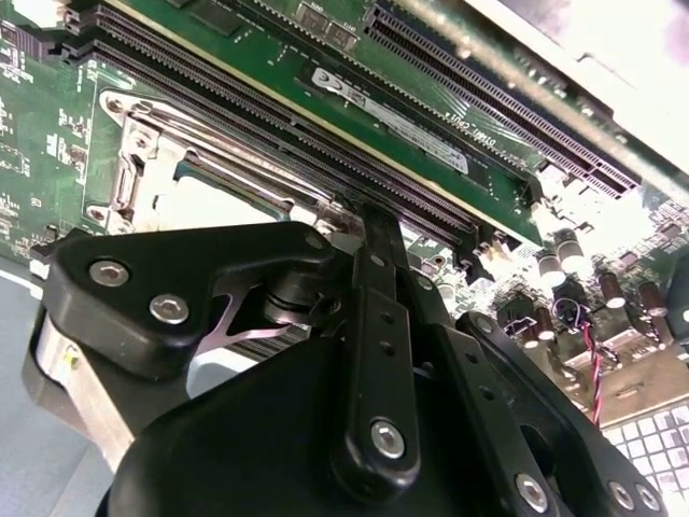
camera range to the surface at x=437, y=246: 162 mm
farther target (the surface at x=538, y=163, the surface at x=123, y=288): the surface at x=538, y=163
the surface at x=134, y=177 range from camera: 153 mm
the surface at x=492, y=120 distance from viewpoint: 124 mm
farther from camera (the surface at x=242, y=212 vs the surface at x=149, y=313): the surface at x=242, y=212
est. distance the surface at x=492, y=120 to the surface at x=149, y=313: 105 mm
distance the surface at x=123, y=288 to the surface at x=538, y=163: 119 mm
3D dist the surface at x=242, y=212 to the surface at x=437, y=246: 73 mm
